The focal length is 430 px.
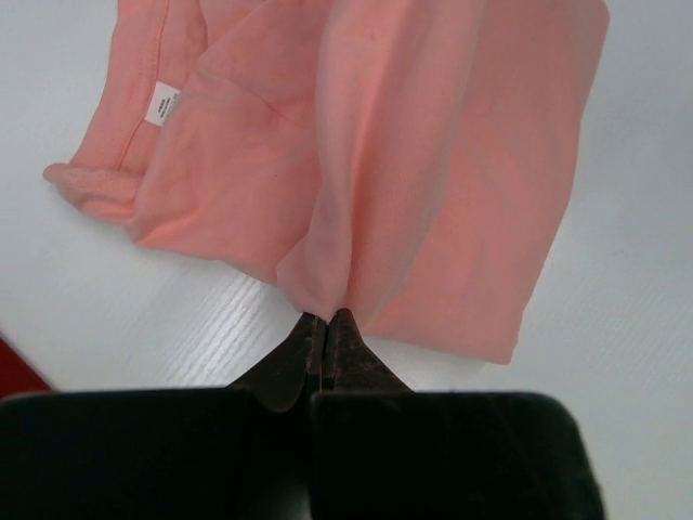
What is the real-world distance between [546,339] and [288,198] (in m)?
0.19

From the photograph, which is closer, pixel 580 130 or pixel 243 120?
pixel 243 120

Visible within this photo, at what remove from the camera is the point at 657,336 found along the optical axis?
29.1cm

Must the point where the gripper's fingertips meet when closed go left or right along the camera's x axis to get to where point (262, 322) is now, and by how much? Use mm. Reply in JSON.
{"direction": "left", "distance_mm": 48}

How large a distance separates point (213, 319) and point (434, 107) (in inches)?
7.16

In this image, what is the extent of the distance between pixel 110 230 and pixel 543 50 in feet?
0.92

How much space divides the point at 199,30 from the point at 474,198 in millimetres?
189

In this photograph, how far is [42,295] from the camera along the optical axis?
248 mm

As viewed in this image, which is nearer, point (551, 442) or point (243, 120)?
point (551, 442)

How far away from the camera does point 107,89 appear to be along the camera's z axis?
246mm

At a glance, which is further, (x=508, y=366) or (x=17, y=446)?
(x=508, y=366)

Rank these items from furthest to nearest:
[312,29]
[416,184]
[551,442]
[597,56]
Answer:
[597,56] > [312,29] > [416,184] > [551,442]

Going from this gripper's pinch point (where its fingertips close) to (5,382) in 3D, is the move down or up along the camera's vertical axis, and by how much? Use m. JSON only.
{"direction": "down", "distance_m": 0.050}

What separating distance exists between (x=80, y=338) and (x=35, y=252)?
0.186 ft

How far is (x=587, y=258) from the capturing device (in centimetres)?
28.4

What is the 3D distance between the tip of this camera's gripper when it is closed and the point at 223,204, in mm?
124

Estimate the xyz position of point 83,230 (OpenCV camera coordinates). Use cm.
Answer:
(-15.8, -2.1, 25.0)

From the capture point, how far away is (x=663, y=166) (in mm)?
287

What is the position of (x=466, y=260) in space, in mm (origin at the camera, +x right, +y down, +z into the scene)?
(69, -3, 251)

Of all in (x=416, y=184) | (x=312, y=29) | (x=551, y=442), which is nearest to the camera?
(x=551, y=442)

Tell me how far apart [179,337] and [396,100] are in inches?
7.64

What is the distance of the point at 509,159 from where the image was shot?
25.2 centimetres

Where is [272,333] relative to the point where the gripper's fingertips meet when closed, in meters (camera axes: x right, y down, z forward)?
(-0.042, 0.025, 0.114)

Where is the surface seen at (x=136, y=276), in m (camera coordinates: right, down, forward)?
(-0.128, 0.006, 0.254)

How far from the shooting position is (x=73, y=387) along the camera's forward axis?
0.826 feet

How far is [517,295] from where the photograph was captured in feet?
0.86

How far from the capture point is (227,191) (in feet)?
0.79
